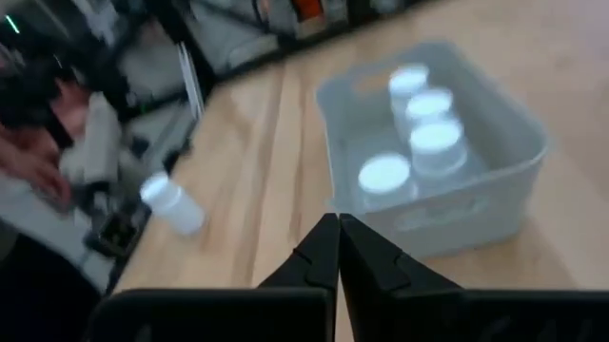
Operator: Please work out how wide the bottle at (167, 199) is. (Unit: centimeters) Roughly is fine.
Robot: The bottle at (167, 199): about 4 cm.
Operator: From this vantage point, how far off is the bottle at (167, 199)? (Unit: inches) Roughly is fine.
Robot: Around 13 in.
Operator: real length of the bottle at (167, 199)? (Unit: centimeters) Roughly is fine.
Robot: It's about 8 cm long.
